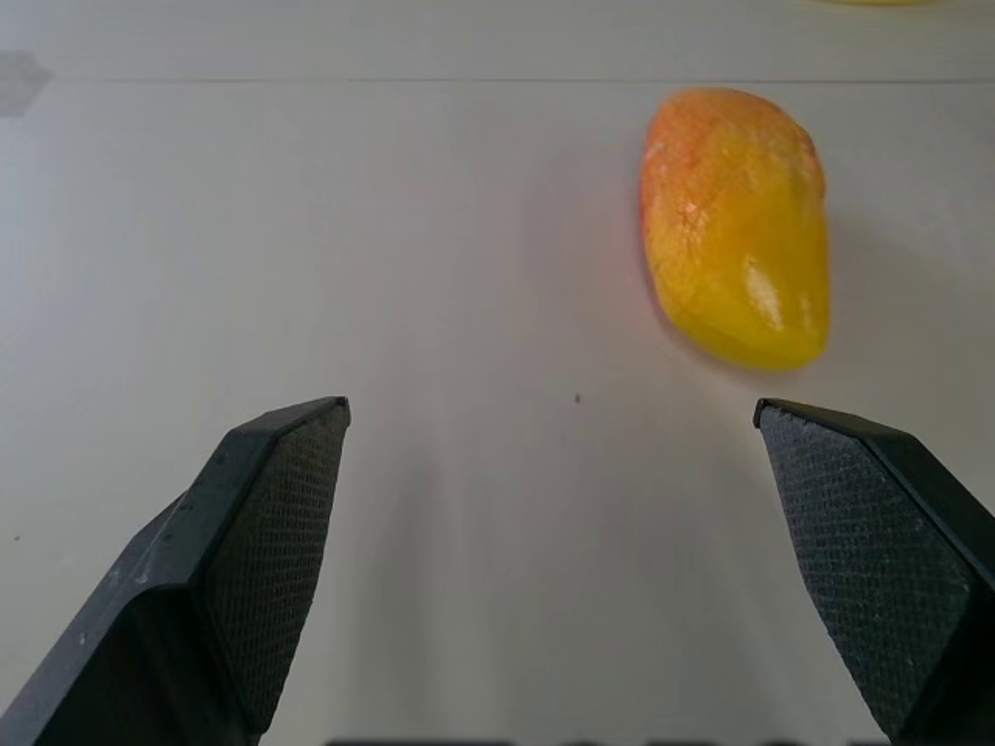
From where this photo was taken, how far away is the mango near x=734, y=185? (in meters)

0.165 m

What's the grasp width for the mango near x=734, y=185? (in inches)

1.9 in

